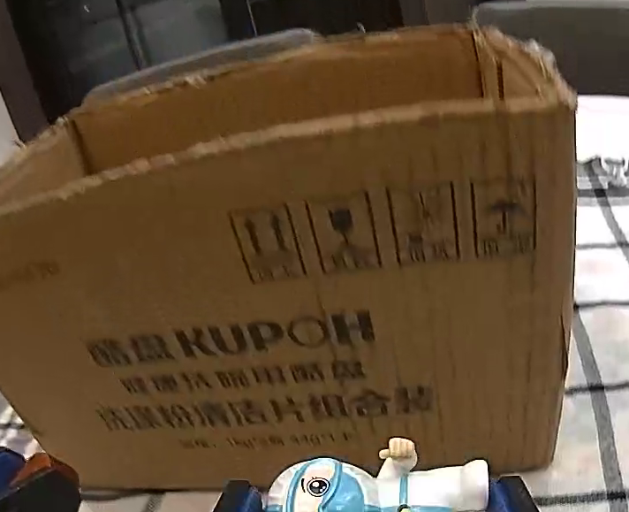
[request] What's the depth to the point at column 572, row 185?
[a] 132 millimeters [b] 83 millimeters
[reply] a
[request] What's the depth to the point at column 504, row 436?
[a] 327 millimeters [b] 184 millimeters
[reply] b
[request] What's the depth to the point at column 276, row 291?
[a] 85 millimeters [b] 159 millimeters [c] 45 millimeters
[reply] b
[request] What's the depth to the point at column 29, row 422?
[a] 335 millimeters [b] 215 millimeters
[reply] b
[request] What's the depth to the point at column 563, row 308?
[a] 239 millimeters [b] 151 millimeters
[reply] b
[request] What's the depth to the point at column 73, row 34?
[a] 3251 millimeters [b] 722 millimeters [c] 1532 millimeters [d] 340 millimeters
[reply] c
